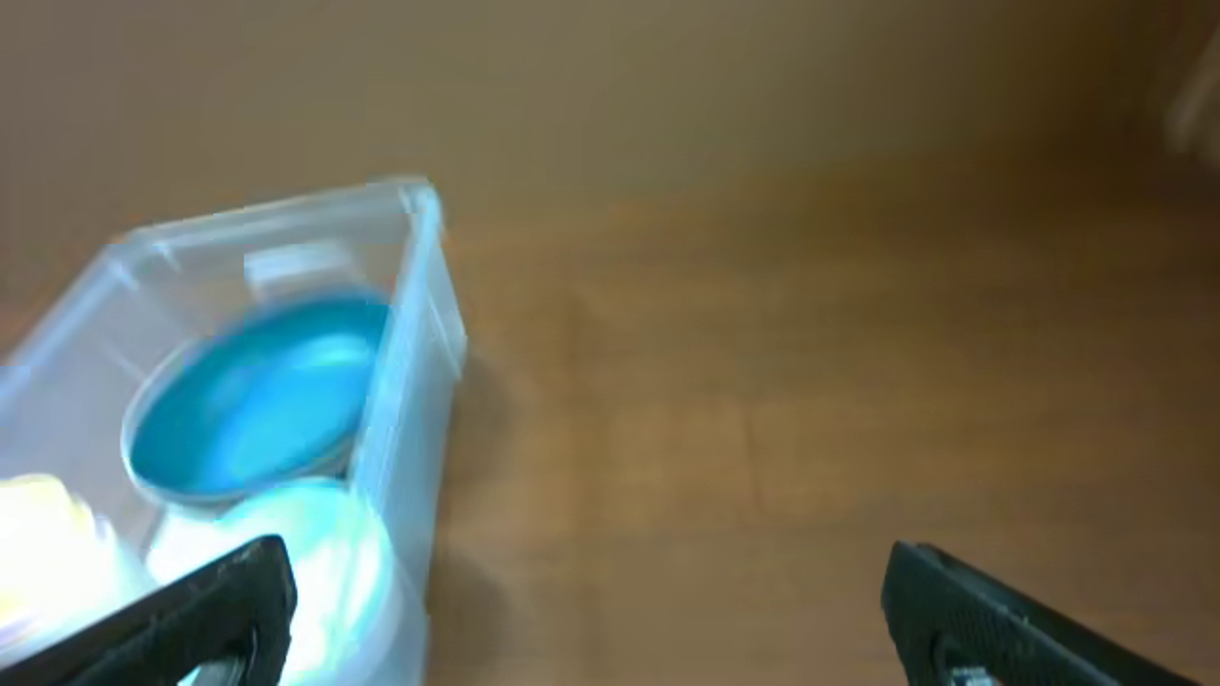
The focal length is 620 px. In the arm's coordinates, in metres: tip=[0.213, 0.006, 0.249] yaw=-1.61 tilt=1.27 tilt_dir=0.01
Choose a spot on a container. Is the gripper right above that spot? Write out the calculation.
Container: pixel (414, 326)
Going straight down, the gripper lands: below the picture
Offset right in the picture ≈ -0.139 m
Offset up in the picture ≈ 0.239 m
Picture right, in the arm's axes = (cos(yaw), sin(yaw)) = (cos(-1.61), sin(-1.61)) = (-0.039, -0.999)
Picture up, in the arm's axes = (-sin(yaw), cos(yaw)) = (0.999, -0.039)
Move = offset right × picture right + offset up × picture up = -0.139 × (-0.039, -0.999) + 0.239 × (0.999, -0.039) = (0.244, 0.130) m
Goal = tip + move = (0.213, 0.006) + (0.244, 0.130) = (0.457, 0.136) m
Distance to move = √(0.244² + 0.130²) = 0.276 m
Lined up (within 0.02 m)? 0.276 ≥ 0.02, so no
